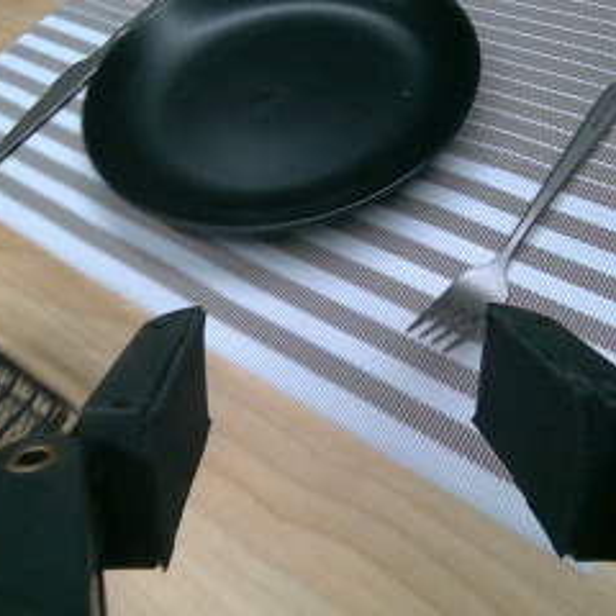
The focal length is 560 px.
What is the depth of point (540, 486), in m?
0.08
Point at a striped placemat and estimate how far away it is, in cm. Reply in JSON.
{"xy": [314, 296], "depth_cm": 25.4}
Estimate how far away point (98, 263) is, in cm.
28.3
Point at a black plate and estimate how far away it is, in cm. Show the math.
Position in the image: (275, 106)
Endpoints: (85, 116), (463, 116)
Size in pixels = 463 - 85 = 378 px
Actual size ~ 19.7 cm
Distance from the camera = focal length * actual size / size in pixels = 560 * 19.7 / 378 = 29.2 cm
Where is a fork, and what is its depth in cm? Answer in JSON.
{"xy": [453, 314], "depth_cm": 23.8}
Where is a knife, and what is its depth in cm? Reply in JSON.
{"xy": [60, 96], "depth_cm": 35.3}
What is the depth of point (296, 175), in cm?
28.0
